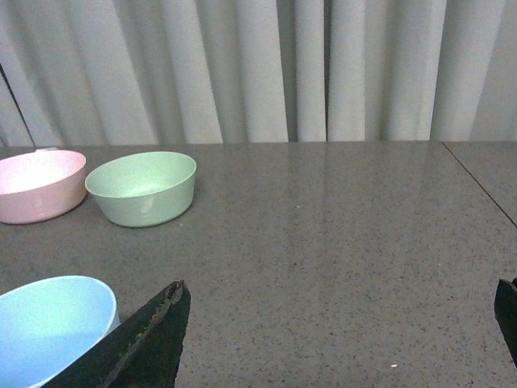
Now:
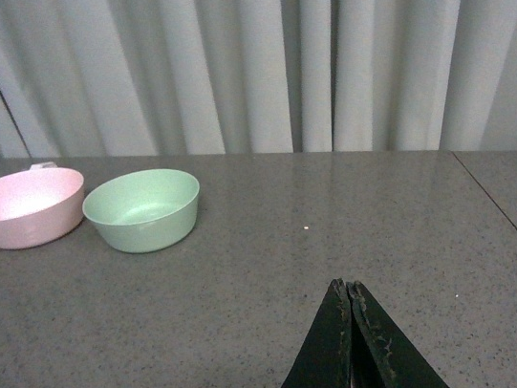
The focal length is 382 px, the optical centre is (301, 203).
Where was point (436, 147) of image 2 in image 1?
[426, 138]
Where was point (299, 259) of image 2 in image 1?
[290, 233]
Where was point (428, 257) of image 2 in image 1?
[414, 232]
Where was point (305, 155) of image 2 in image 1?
[299, 144]
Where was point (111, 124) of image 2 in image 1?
[113, 115]
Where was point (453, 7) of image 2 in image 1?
[440, 1]
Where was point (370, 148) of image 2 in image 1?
[362, 138]
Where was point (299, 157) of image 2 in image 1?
[294, 146]
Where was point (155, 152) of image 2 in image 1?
[155, 141]
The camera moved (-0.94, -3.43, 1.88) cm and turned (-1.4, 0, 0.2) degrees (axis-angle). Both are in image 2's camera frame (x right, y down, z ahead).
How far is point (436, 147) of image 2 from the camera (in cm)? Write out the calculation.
In image 1: (426, 138)
Lens distortion: small
Without the rotation = (426, 138) rotated by (1.4, 0, -0.2) degrees = (426, 128)
Parallax in y = 128 - 147 = -19 px
Pixels from centre = 128 - 203 = -75 px
Depth = (focal length * move down - pixels from centre * move ahead) / parallax = (382 * (-3.43) - (-75) * 1.88) / (-19) = (-1310.26 - (-141)) / (-19) = -1169.26 / (-19) = 61.5 cm
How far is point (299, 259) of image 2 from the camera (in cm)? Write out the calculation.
In image 1: (290, 233)
Lens distortion: small
Without the rotation = (290, 233) rotated by (1.4, 0, -0.2) degrees = (290, 224)
Parallax in y = 224 - 259 = -35 px
Pixels from centre = 224 - 203 = 21 px
Depth = (focal length * move down - pixels from centre * move ahead) / parallax = (382 * (-3.43) - 21 * 1.88) / (-35) = (-1310.26 - 39.48) / (-35) = -1349.74 / (-35) = 38.6 cm
